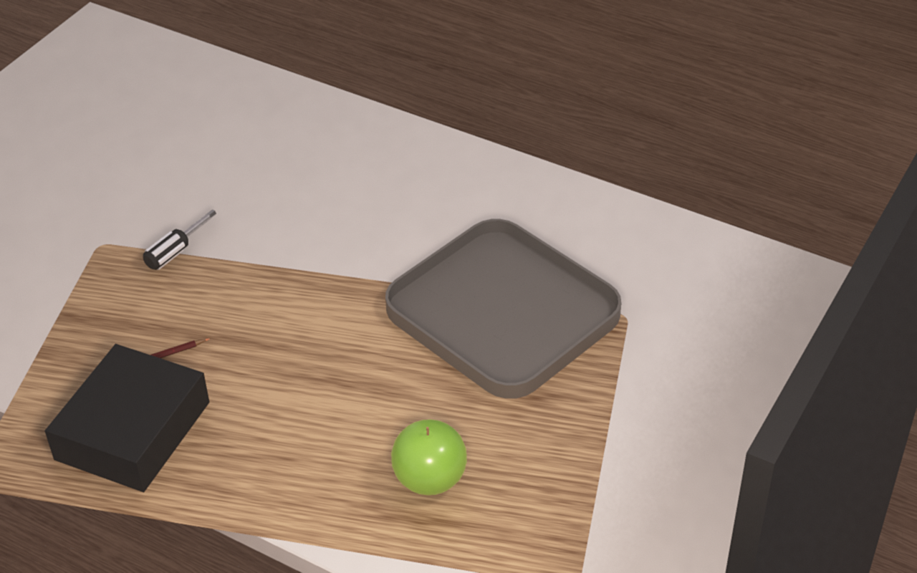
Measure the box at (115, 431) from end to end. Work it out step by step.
Actual span ≈ 13.9 cm
Endpoints: (86, 471), (167, 361)
Span in pixels = √((167 - 86)² + (471 - 361)²) = 137 px
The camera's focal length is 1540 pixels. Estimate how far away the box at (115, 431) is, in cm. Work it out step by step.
Distance = focal length × actual span / span in pixels = 1540 × 13.9 / 137 = 156.2 cm
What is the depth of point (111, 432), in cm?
153.1
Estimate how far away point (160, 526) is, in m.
2.326
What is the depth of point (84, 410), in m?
1.552
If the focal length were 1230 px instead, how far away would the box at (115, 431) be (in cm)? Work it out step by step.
Distance = focal length × actual span / span in pixels = 1230 × 13.9 / 137 = 124.8 cm
